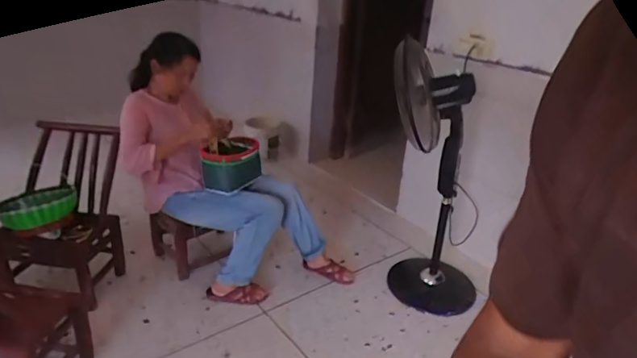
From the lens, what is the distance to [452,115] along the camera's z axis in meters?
1.703

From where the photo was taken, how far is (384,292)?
1965 mm

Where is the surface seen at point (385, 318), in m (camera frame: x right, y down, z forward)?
(0.265, 0.555, 1.808)

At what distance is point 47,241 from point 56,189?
283 mm

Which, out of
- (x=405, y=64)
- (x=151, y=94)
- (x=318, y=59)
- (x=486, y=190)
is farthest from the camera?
(x=318, y=59)

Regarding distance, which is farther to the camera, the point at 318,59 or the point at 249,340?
the point at 318,59

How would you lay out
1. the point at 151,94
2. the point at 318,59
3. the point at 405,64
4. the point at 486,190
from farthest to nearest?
the point at 318,59 > the point at 151,94 > the point at 486,190 > the point at 405,64

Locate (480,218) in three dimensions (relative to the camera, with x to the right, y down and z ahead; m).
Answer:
(0.672, 0.165, 1.874)

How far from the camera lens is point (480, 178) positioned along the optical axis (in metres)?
1.824

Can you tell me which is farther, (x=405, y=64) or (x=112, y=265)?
(x=112, y=265)

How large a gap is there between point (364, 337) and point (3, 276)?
147.1cm

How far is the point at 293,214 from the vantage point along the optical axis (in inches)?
77.79

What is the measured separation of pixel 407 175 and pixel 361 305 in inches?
31.02

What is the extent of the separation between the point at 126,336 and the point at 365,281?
3.228 ft

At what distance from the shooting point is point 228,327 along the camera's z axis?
1726 mm

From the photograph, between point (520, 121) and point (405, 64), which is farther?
point (520, 121)

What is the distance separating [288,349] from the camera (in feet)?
5.433

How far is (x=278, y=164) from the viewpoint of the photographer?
2945mm

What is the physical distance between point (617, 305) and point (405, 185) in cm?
218.3

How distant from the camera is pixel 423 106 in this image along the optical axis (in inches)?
67.41

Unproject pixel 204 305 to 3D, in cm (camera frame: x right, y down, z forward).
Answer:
(-45.9, 50.8, 182.5)

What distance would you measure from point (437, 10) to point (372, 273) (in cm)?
122.9

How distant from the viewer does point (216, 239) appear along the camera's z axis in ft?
7.530
